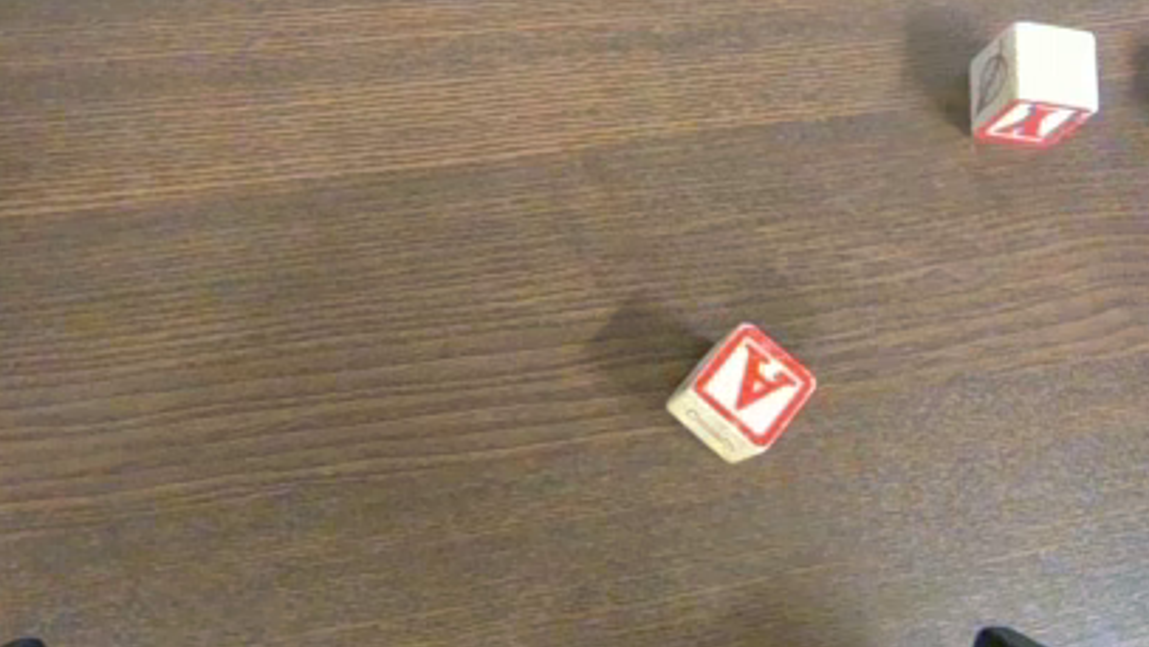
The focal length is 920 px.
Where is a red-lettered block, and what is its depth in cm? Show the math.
Position in the image: (738, 399)
Edge pixels: (704, 442), (781, 349)
Span in the image = sqrt((781 - 704)^2 + (442 - 349)^2) = 121 px
Actual span: about 3.9 cm
Depth = focal length * actual span / span in the image = 920 * 3.9 / 121 = 29.7 cm
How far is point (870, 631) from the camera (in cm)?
29.8
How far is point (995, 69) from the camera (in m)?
0.331
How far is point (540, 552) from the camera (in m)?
0.294
